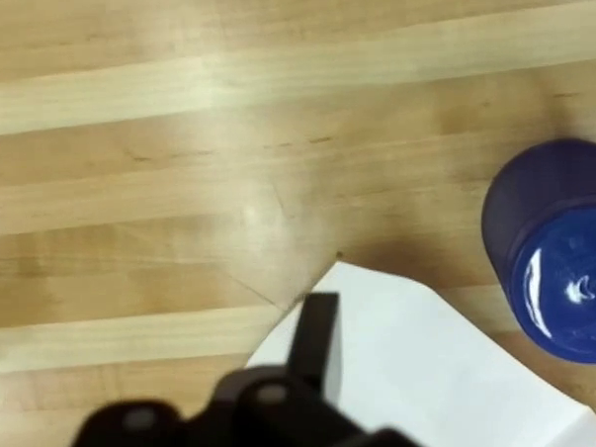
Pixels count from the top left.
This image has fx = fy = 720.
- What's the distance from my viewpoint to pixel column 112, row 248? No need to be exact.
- Maybe 40 cm.
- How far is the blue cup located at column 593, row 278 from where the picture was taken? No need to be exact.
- About 23 cm.
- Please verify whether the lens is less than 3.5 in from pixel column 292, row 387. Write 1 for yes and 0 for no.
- 0
